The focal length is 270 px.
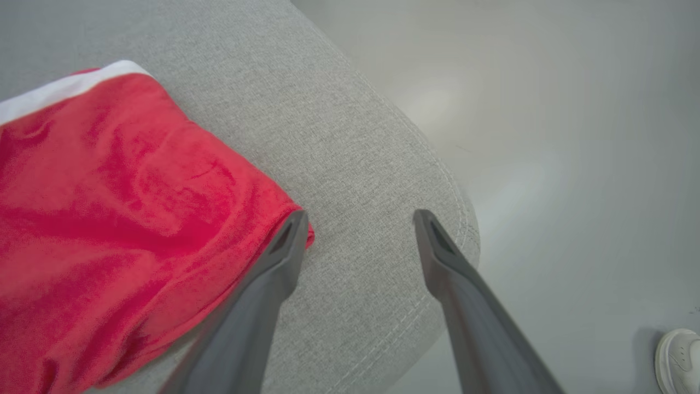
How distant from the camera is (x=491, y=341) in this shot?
62mm

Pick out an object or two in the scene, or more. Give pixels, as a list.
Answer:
- white shoe [678,358]
